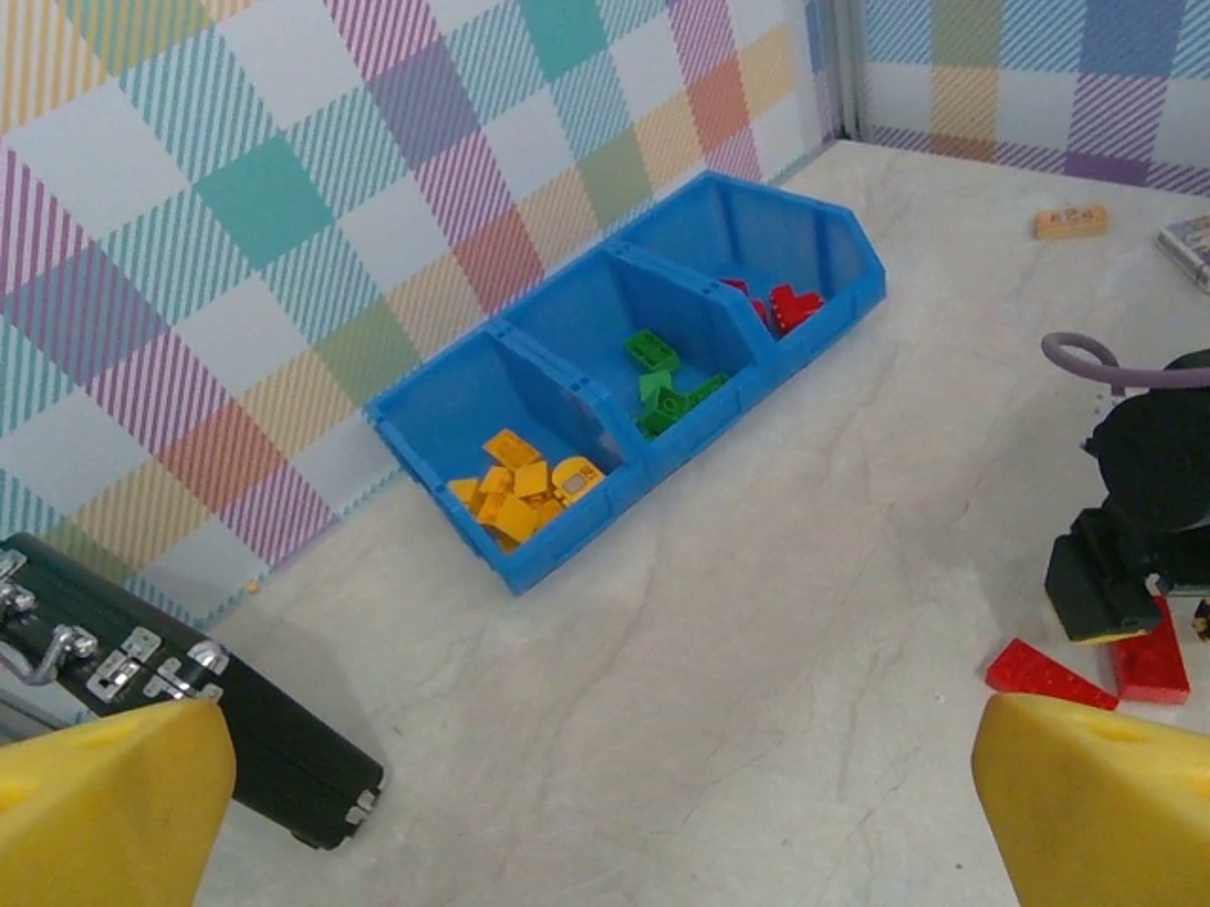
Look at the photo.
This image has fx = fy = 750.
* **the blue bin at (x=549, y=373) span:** 0.459 meters
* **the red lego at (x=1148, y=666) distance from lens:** 0.433 meters
